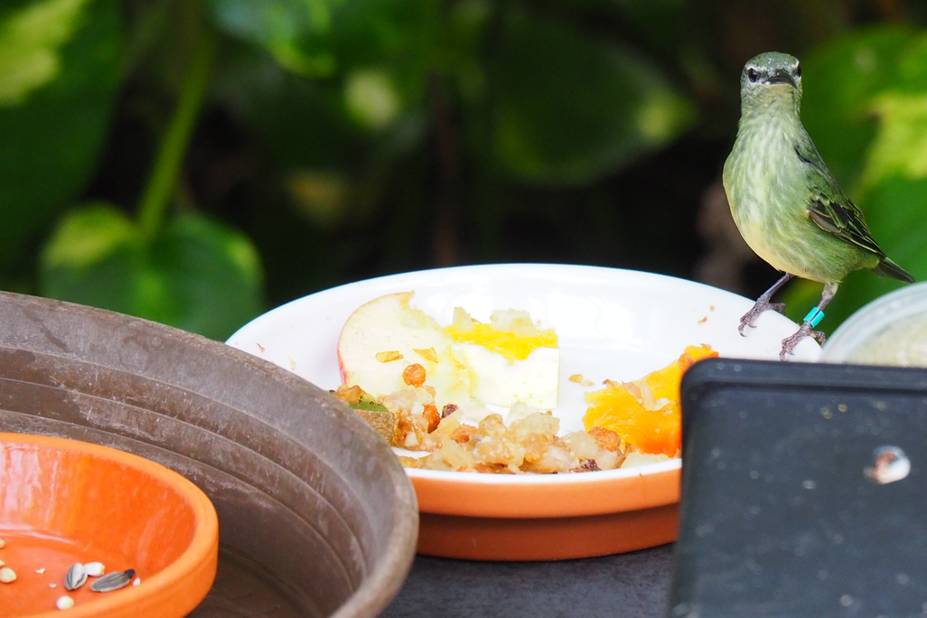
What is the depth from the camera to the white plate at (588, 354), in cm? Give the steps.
Opposite edges: (258, 316), (776, 358)
Physical span across the view ≈ 17.3 cm
Apparent span = √((776 − 258)² + (358 − 316)²) = 520 px
Focal length ≈ 7710 px
Depth = focal length × physical span / apparent span = 7710 × 17.3 / 520 = 256.5 cm
